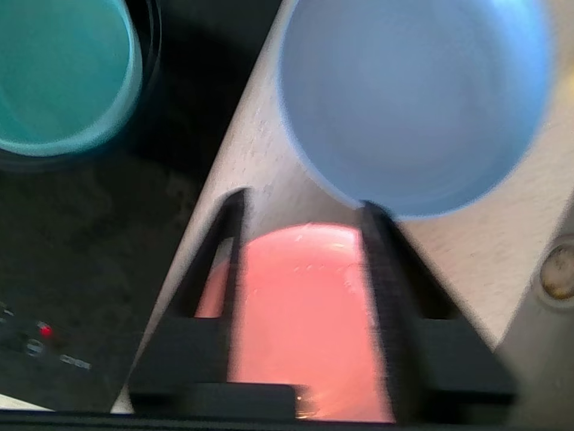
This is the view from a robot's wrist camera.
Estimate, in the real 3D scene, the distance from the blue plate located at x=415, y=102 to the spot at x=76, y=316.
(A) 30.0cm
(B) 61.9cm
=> A
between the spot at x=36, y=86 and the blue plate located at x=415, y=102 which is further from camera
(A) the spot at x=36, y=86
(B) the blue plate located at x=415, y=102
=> B
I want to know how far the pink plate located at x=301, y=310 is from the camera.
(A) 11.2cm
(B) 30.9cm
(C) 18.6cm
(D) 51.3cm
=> B
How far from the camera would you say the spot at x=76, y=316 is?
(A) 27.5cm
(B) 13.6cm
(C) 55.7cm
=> A
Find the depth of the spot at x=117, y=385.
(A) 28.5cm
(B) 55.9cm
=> A
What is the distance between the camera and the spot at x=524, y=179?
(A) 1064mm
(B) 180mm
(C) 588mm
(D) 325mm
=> D
